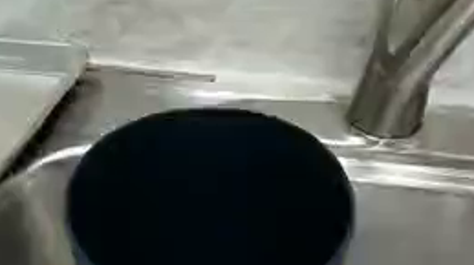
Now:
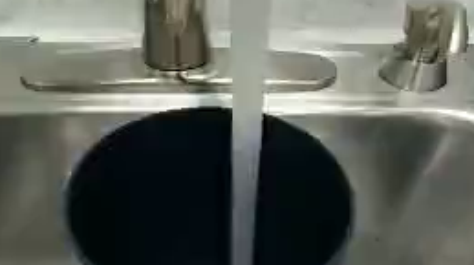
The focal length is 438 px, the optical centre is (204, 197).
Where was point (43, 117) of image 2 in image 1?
hidden
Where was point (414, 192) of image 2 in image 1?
out of view
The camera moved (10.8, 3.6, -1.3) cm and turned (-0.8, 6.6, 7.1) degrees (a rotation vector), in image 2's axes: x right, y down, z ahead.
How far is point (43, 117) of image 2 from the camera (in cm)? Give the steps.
Same point in image 1: hidden, so can't triangulate
Estimated depth ≈ 33.4 cm
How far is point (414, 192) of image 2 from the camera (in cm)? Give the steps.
Same point in image 1: out of view, so can't triangulate
Estimated depth ≈ 35.5 cm
